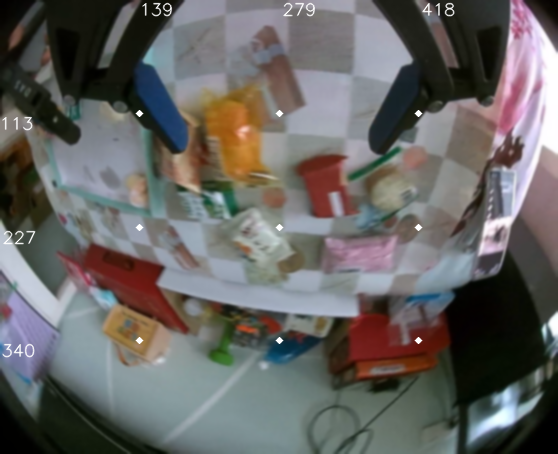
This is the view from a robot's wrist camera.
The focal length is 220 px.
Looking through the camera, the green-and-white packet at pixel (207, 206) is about 25 cm away.
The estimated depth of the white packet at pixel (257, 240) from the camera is 28 cm.
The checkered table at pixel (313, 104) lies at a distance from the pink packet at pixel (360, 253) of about 18 cm.
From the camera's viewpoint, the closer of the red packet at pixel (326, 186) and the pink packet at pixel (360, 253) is the red packet.
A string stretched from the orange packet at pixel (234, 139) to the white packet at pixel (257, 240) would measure 14 cm.
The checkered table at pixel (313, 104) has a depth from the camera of 19 cm.
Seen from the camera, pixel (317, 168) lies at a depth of 21 cm.
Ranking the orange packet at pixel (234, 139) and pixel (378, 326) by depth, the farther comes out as pixel (378, 326).
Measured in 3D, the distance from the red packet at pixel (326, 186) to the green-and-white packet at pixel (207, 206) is 14 cm.
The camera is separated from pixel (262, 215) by 28 cm.
